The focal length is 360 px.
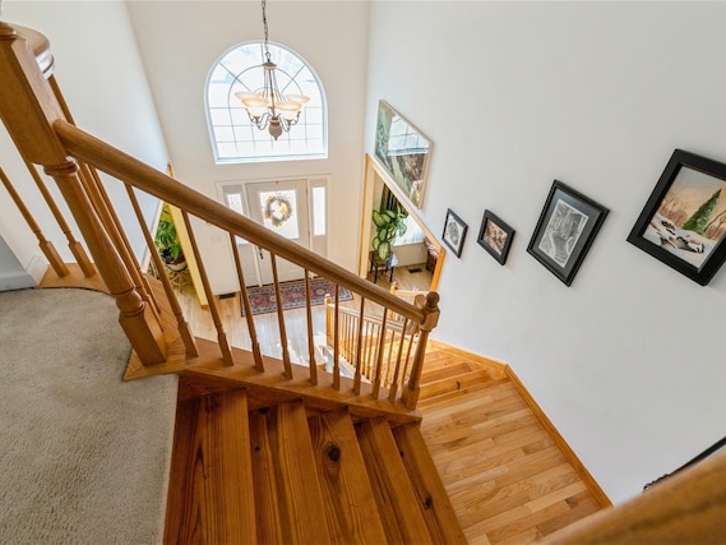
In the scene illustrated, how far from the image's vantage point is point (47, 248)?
1.44m

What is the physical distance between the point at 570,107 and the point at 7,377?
2.53 metres

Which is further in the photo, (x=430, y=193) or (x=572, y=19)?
(x=430, y=193)

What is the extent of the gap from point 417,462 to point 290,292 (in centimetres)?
434

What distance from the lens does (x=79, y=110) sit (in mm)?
2137

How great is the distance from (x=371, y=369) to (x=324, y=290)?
2740mm

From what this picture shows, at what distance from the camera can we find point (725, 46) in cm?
116

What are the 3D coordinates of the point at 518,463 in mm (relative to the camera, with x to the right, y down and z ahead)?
(881, 1079, 1979)

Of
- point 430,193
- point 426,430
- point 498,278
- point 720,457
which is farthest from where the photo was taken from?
point 430,193

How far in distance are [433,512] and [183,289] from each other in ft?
16.7

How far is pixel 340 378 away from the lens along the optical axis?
1.69m

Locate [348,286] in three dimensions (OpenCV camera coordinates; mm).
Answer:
(-50, 53, 1329)

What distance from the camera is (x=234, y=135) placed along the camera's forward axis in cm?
472

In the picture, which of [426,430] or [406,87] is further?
[406,87]

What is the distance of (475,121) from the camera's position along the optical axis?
2498 millimetres

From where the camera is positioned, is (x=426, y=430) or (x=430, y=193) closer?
(x=426, y=430)

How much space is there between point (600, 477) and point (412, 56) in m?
3.47

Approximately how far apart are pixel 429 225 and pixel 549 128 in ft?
5.25

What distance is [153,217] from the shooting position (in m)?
3.13

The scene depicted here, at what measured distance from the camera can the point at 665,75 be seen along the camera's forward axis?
53.0 inches

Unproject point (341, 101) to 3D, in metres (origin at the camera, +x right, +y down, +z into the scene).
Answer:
(-0.27, -2.21, 4.60)

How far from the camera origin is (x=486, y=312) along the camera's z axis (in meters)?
2.75

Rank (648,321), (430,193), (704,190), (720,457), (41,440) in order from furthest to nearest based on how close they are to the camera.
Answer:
1. (430,193)
2. (648,321)
3. (704,190)
4. (41,440)
5. (720,457)
